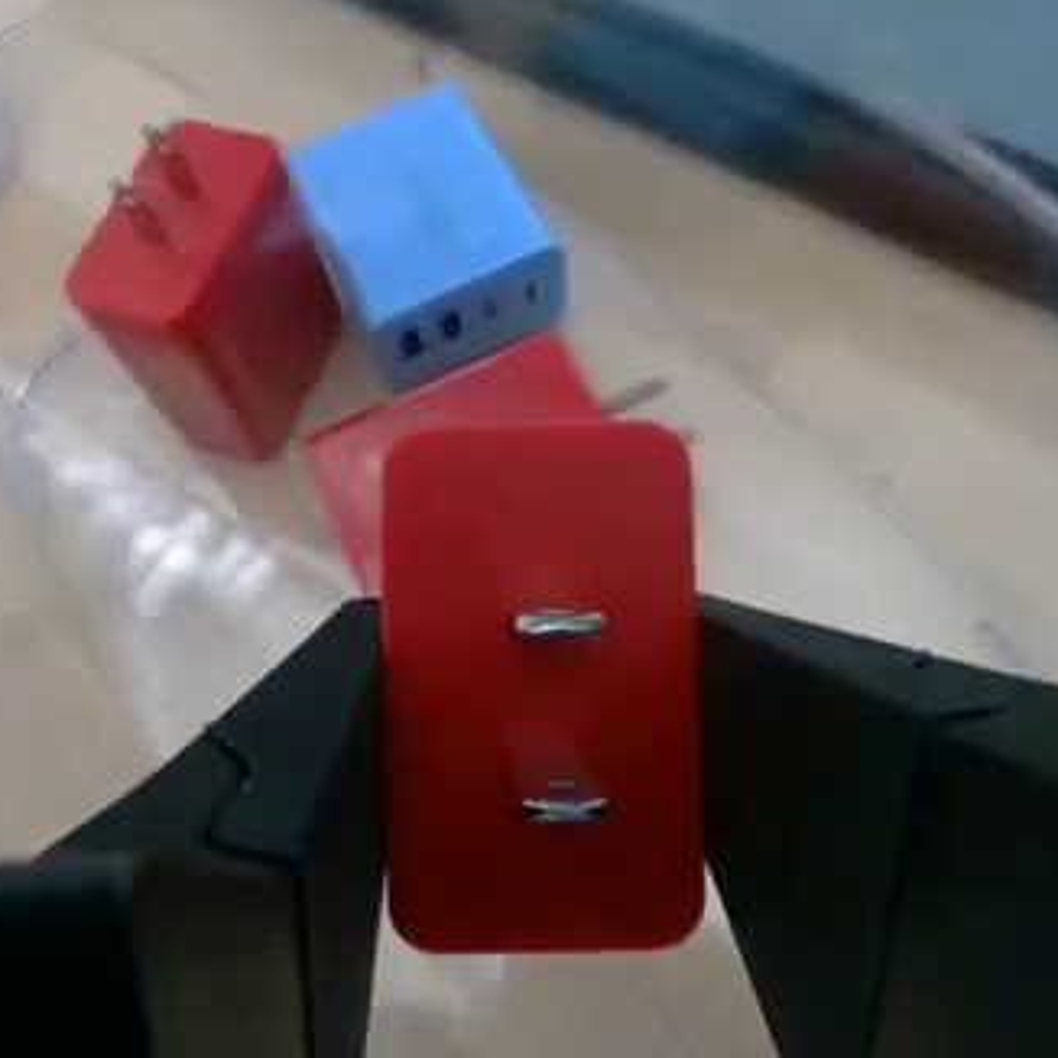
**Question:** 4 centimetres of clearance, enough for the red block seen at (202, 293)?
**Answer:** no

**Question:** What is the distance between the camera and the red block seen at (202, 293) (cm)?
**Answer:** 19.6 centimetres

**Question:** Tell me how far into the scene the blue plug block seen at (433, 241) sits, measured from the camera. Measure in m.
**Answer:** 0.220 metres

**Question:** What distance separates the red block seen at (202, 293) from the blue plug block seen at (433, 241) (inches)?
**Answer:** 2.0 inches

